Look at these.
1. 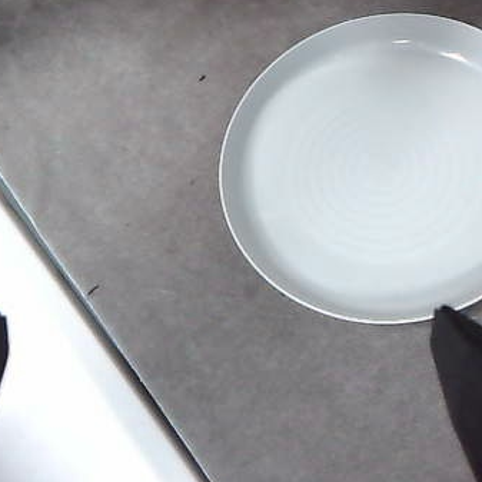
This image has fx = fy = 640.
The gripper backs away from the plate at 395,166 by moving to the left.
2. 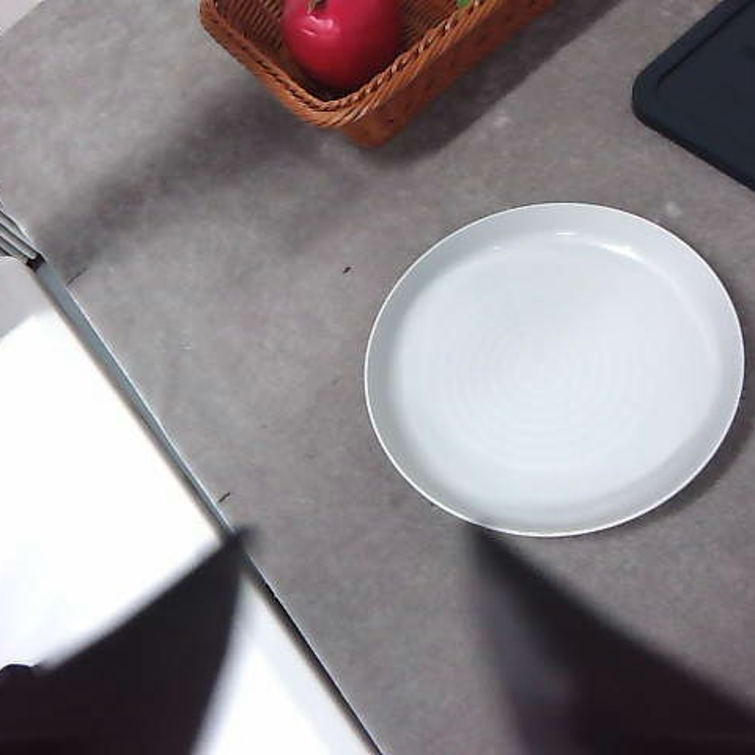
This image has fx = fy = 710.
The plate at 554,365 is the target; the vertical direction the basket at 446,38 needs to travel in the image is down.
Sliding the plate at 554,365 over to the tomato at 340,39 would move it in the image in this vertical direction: up.
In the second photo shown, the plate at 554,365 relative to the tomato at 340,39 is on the right.
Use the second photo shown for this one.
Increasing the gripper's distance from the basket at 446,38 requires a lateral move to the left.
